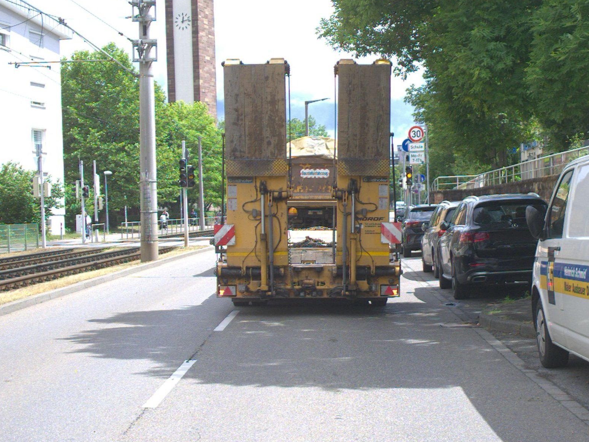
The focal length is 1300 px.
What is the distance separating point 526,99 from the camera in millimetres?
13848

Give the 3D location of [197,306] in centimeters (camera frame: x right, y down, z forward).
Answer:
(-151, 133, 2029)

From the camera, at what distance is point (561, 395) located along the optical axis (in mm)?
10614

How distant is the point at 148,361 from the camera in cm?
1302

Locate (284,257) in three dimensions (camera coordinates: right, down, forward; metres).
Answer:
(-0.13, 0.49, 17.38)

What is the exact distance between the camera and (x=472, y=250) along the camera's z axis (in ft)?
65.6

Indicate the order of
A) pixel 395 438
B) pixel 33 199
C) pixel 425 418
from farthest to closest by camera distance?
1. pixel 33 199
2. pixel 425 418
3. pixel 395 438

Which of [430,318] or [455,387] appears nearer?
[455,387]

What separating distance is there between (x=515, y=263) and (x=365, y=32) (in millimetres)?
4573

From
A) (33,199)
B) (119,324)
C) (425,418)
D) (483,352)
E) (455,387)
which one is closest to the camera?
(425,418)

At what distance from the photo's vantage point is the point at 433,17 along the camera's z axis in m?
16.8

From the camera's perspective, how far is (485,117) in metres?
16.8

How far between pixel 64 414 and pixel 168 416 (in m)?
0.77

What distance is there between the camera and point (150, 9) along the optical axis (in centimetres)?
3681

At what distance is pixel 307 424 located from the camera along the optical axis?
925 cm

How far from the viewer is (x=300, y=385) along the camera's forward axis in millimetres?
11315

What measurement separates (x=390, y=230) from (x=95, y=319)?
14.0ft

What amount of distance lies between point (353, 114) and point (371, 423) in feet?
28.0

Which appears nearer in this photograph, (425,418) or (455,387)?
(425,418)

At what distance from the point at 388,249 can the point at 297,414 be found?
791 cm

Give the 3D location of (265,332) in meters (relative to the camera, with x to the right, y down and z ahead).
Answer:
(-0.35, 1.37, 16.04)

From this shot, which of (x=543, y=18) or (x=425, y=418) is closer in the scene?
(x=425, y=418)

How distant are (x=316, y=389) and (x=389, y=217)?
654cm
